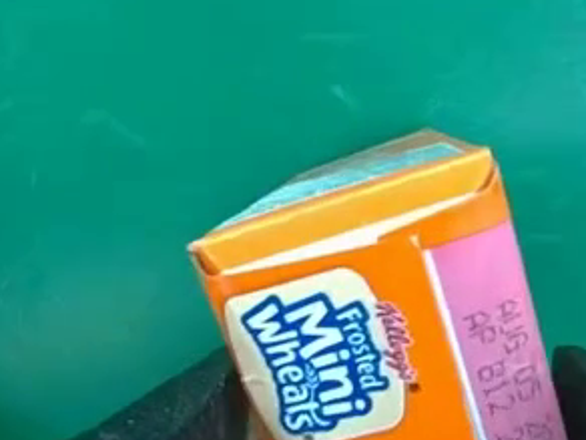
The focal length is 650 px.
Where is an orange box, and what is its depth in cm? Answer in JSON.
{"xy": [366, 284], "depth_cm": 8.3}
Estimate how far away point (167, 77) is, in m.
0.199
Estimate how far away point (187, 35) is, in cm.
19.6
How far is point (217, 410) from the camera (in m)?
0.086
